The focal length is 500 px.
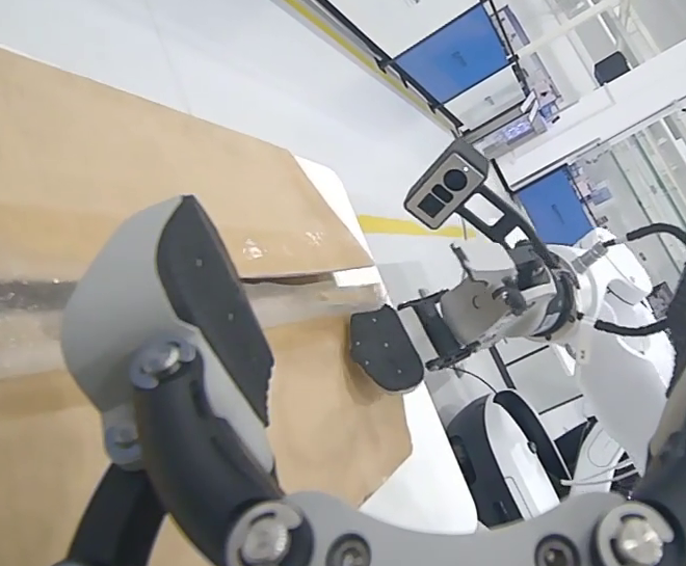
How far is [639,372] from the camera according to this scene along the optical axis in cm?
34.9

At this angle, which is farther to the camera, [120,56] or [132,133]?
[120,56]

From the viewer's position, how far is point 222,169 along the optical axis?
0.304m

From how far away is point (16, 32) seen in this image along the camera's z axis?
1.303 meters

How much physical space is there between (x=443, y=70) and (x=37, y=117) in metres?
4.907

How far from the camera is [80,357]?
89 millimetres

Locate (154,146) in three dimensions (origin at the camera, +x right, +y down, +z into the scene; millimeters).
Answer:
(-94, -69, 263)

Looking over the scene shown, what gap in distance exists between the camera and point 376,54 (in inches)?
157.91

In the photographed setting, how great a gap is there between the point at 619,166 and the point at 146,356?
725.6 centimetres

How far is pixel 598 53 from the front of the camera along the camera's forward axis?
225.29 inches

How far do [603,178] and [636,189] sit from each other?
482 mm

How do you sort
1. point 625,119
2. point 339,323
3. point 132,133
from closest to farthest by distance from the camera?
point 132,133 < point 339,323 < point 625,119

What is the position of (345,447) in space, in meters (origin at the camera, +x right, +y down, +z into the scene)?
(0.002, 0.090, 0.292)

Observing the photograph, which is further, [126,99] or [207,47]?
[207,47]

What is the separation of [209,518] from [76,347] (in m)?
0.036

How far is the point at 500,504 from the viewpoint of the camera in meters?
1.784

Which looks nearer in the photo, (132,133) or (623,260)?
(132,133)

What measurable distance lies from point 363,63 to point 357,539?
4113 mm

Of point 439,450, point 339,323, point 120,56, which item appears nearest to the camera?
point 339,323

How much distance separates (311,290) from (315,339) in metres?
0.033

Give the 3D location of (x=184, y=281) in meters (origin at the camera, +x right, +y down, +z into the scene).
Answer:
(-0.027, -0.001, 0.093)

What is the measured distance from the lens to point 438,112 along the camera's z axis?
5.267 metres

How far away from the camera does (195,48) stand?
193.4cm
